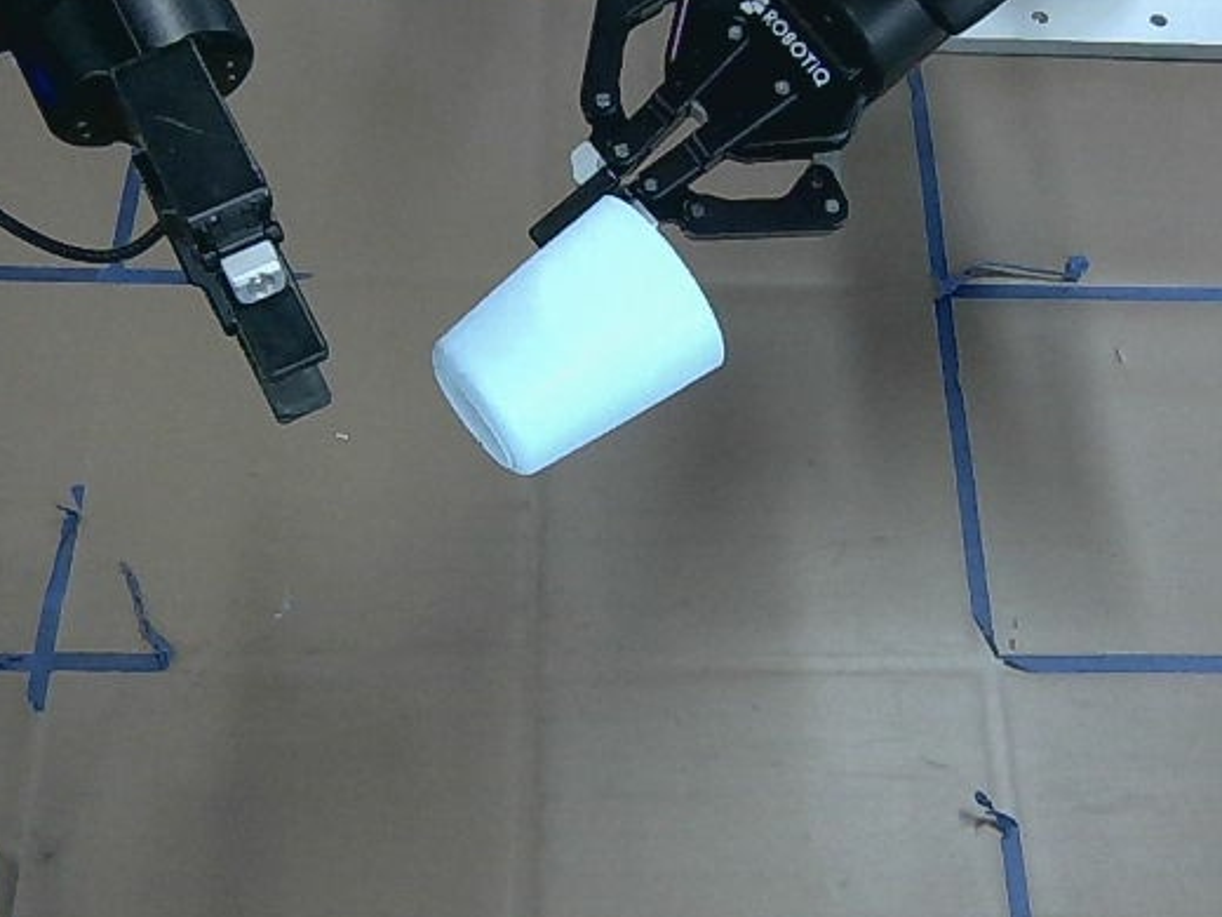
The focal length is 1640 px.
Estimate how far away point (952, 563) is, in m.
0.90
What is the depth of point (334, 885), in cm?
79.4
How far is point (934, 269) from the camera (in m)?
0.99
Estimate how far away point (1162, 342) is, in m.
0.98
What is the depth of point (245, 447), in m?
0.91
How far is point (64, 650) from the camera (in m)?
0.85
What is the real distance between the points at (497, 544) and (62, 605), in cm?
22.9
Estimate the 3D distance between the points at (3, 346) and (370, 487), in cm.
23.3
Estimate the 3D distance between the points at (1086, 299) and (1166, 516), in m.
0.15
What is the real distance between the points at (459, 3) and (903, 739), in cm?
56.6
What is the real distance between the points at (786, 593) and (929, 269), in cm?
23.4
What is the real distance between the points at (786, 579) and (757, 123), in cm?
36.5
